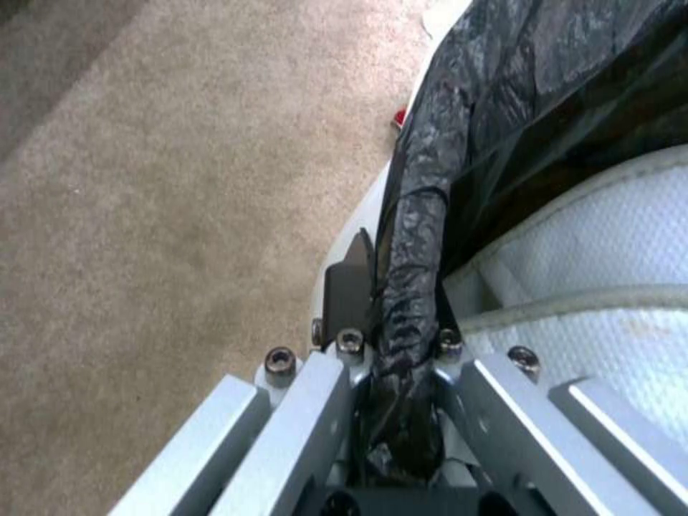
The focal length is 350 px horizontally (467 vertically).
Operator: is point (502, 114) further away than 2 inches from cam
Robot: yes
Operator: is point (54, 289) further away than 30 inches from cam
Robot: no
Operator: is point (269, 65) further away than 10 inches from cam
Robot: yes
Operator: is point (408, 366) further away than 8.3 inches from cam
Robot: no
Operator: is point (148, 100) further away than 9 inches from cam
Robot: yes
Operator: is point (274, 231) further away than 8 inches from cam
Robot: yes
